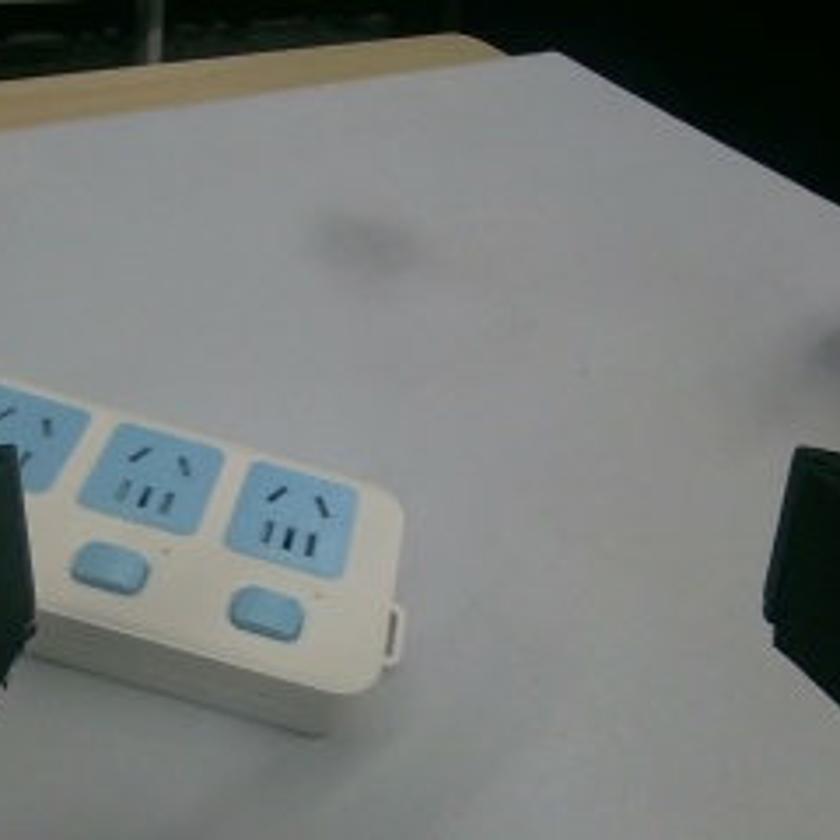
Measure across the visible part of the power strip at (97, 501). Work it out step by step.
Physical size ≈ 7.2 cm
Edges: (52, 655), (123, 413)
Size in pixels = √((123 − 52)² + (655 − 413)²) = 252 px
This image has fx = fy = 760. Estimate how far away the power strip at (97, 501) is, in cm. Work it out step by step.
Depth = focal length × physical size ÷ size in pixels = 760 × 7.2 ÷ 252 = 21.7 cm
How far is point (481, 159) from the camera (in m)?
0.481
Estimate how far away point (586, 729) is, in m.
0.223
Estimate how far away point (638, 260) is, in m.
0.432
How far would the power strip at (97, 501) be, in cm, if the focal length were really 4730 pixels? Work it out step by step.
Depth = focal length × physical size ÷ size in pixels = 4730 × 7.2 ÷ 252 = 135.1 cm
